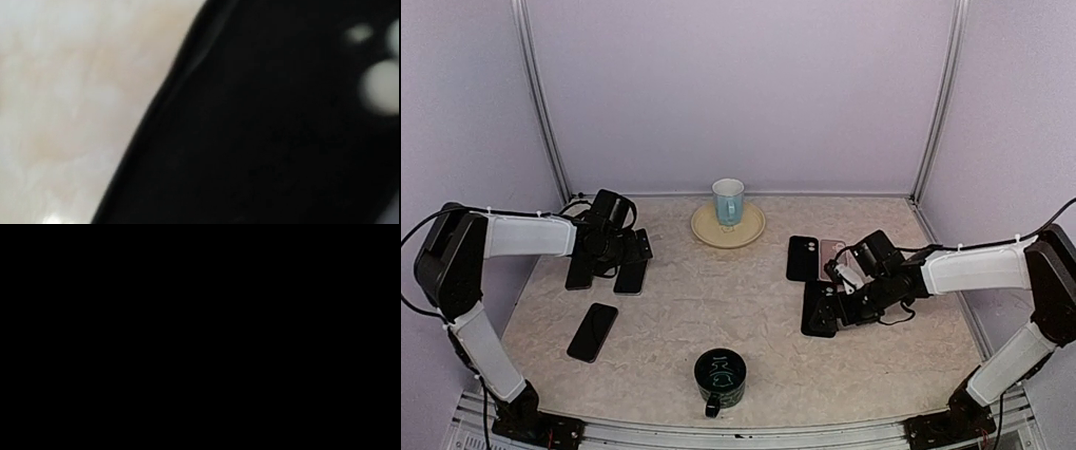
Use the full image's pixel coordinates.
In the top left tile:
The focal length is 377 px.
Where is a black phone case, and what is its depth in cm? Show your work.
Location: (263, 181)
Endpoints: (155, 98), (379, 216)
Apparent span = √((379 - 155)² + (216 - 98)²) = 253 px
True span ≈ 8.3 cm
Depth = focal length × true span / apparent span = 377 × 8.3 / 253 = 12.4 cm
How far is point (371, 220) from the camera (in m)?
0.105
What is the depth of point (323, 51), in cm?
10.8
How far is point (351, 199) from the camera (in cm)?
10.7
